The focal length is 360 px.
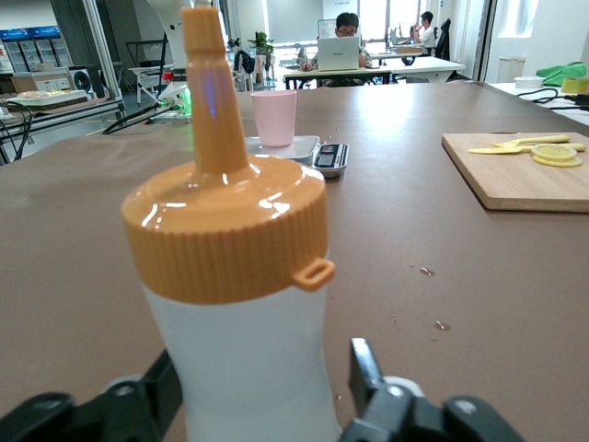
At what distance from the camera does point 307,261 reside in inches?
3.21

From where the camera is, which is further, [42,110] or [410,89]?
[42,110]

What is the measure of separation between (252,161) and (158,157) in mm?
689

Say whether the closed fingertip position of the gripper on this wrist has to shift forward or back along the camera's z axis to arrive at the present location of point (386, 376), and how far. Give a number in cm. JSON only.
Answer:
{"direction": "forward", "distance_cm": 5.9}

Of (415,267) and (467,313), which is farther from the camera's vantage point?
(415,267)

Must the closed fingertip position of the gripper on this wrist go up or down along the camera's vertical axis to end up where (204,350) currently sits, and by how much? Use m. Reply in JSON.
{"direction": "up", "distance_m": 0.030}

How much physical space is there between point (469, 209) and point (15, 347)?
464 mm

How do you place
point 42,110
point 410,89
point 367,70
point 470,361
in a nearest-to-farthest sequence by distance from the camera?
point 470,361 < point 410,89 < point 42,110 < point 367,70

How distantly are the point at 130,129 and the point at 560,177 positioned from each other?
100.4 cm

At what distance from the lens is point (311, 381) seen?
0.340 feet

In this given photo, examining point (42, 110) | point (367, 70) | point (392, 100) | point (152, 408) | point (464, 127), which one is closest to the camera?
point (152, 408)

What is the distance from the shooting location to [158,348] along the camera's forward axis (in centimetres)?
25.5

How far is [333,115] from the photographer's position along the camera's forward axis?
103.8 cm

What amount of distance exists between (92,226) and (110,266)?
0.116 m

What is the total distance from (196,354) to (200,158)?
4.7cm

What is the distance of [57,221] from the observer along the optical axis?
0.464 m

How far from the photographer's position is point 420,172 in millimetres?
554

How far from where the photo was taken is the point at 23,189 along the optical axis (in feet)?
1.939

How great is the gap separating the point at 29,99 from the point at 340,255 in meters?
1.810

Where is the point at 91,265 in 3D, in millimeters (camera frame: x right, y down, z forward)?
(-210, 44, 362)

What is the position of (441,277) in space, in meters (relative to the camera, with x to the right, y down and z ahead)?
(0.127, 0.048, 0.311)

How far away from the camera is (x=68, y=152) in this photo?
2.639 feet

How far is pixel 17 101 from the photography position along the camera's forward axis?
5.058 ft

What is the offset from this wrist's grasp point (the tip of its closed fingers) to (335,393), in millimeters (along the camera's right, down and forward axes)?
(34, 43, 50)

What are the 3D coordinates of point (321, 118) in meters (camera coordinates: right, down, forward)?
(0.070, -0.293, 1.003)

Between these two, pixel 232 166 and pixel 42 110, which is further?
pixel 42 110

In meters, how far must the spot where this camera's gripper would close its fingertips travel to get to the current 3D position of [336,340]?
0.100
